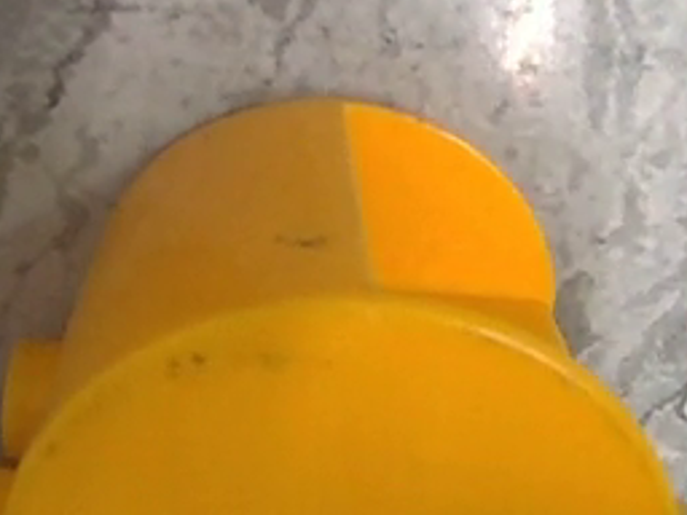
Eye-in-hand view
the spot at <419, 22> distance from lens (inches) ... 3.2
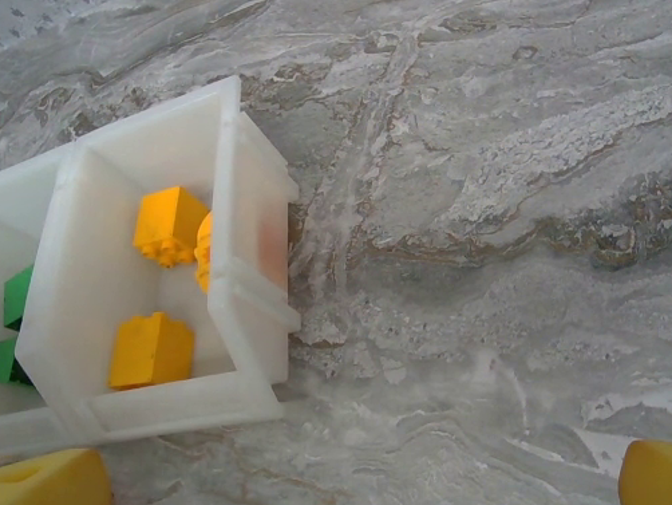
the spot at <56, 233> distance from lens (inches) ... 11.9
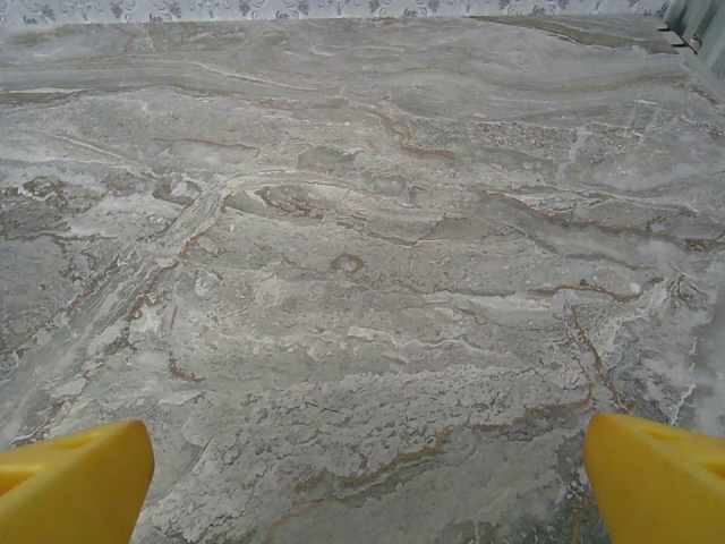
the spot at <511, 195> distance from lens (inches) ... 8.9
